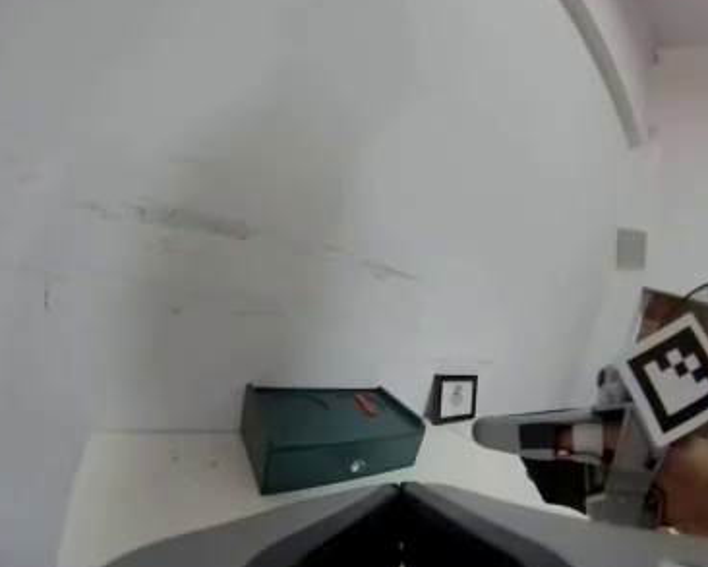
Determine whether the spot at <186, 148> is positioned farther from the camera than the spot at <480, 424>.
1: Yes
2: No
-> 1
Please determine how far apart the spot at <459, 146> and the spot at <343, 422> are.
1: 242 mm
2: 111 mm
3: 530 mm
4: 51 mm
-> 3
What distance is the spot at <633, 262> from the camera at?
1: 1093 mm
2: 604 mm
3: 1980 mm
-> 1
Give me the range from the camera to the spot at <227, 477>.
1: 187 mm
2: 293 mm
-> 2
